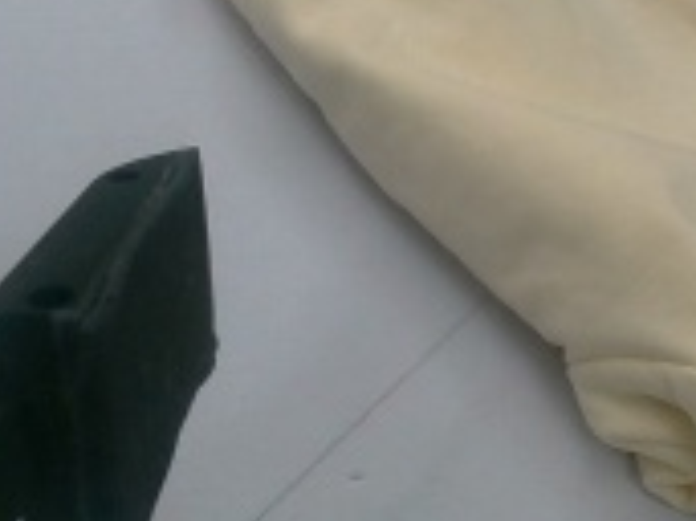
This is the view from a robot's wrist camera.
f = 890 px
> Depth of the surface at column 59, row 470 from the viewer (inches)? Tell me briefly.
Depth: 3.2 inches.
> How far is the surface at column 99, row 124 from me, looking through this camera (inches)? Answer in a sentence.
Its depth is about 9.4 inches.
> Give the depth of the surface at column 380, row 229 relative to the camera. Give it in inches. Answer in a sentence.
The camera is 8.9 inches from the surface at column 380, row 229.
